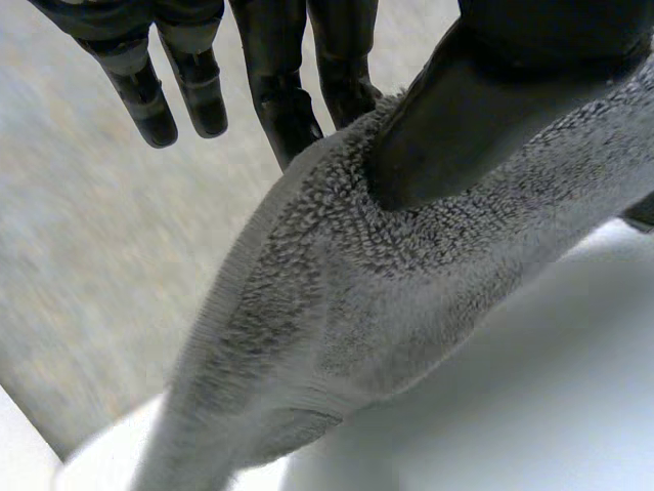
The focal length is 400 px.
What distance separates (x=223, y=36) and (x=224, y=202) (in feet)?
0.866

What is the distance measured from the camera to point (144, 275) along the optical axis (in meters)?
0.632

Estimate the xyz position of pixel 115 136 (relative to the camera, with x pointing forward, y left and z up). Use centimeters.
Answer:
(60.3, 31.9, 16.4)

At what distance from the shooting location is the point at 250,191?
2.215ft

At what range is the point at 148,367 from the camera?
2.120 ft

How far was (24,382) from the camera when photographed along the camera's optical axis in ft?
1.939

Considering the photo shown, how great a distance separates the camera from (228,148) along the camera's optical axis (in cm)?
65.8

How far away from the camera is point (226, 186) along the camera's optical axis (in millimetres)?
662

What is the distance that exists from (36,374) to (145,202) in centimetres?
30.4

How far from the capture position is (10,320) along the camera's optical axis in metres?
0.579

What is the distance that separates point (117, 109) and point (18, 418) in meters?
0.468

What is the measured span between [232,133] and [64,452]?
1.839 feet

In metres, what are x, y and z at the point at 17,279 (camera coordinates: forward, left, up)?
(0.578, 0.449, -0.049)

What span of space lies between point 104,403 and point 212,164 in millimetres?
416

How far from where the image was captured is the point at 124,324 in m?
0.629

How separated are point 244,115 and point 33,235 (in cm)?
36.2

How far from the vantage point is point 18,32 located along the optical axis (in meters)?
0.554

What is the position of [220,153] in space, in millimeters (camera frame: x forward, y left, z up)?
(655, 173, 150)
